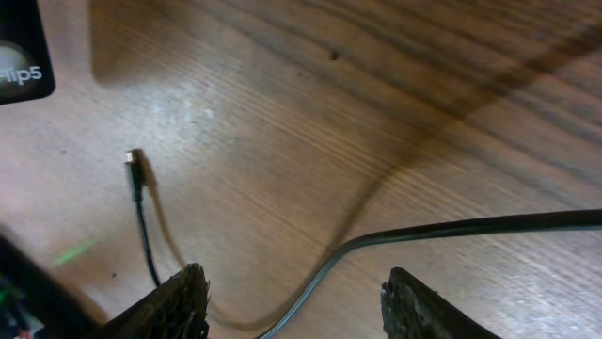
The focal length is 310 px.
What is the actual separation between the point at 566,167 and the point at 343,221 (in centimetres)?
8.0

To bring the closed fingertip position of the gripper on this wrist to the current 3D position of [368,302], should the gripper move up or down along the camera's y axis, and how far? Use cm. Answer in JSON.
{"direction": "down", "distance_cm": 2.9}

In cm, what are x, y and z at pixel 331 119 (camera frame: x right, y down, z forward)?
(1.3, -2.0, 12.4)

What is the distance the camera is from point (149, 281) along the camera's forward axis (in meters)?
0.23

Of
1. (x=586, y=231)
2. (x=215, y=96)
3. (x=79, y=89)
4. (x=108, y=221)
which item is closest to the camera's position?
(x=586, y=231)

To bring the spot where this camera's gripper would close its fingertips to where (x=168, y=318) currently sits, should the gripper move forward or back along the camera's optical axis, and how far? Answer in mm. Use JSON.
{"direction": "back", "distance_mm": 25}

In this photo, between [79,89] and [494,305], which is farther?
[79,89]

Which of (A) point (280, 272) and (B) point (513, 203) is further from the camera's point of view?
(A) point (280, 272)

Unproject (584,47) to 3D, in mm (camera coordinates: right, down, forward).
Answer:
(79, -33, 84)

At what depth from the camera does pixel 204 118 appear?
0.504ft

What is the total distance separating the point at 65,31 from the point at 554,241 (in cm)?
26.2

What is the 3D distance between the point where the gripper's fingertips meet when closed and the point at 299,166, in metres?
0.06

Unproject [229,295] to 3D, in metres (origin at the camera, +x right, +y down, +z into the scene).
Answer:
(-0.043, 0.079, 0.191)

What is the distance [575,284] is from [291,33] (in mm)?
136

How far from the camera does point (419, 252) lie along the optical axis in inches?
4.94

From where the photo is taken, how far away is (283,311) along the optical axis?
0.569ft

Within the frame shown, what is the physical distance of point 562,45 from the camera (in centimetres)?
8.6

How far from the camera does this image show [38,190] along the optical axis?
0.873ft

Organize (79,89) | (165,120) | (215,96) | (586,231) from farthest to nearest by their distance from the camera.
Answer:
(79,89), (165,120), (215,96), (586,231)

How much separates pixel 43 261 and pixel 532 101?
1.381 ft

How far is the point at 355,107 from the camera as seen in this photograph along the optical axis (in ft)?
0.39

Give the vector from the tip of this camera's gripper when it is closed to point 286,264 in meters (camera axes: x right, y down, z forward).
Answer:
(-0.006, 0.015, 0.066)

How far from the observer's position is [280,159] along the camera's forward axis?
14.1 cm

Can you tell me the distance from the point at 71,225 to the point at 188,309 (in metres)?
0.24

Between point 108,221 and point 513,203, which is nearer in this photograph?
point 513,203

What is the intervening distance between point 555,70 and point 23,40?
0.662 feet

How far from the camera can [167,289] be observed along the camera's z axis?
0.07 metres
